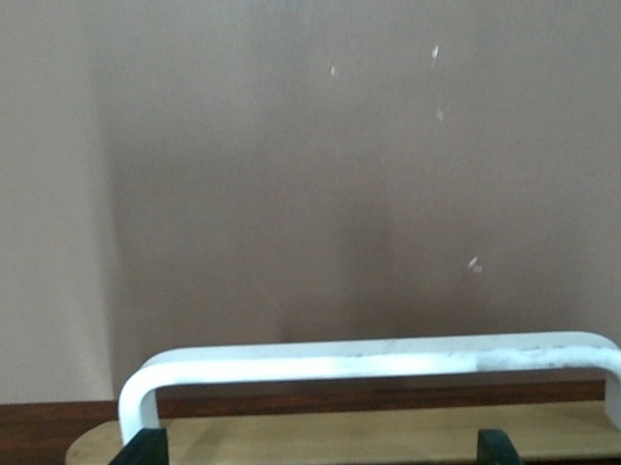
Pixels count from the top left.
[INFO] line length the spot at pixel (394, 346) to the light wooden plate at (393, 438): 1.3 inches
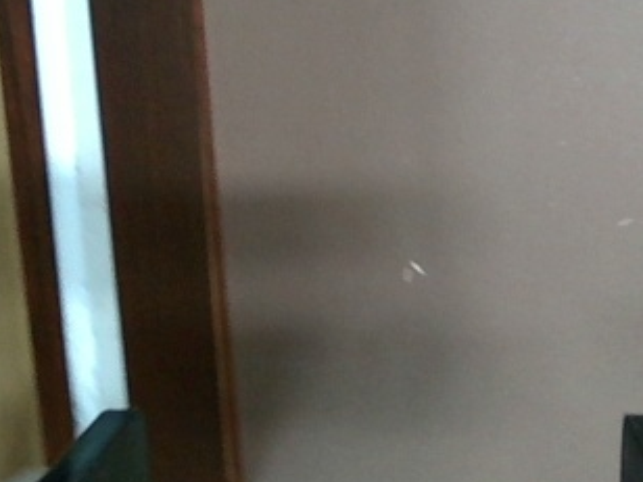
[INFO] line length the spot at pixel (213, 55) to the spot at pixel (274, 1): 1.4 inches
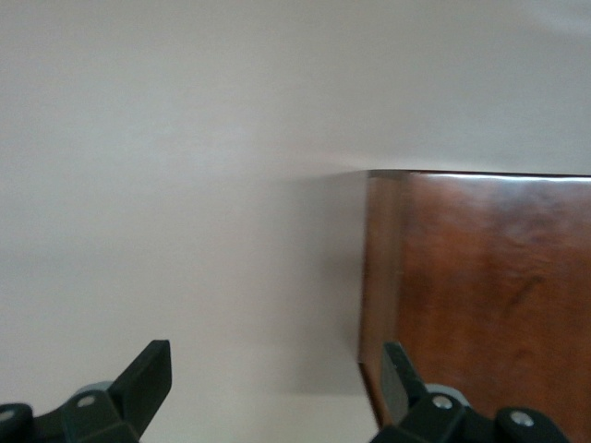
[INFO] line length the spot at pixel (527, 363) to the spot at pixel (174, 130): 23.5 inches
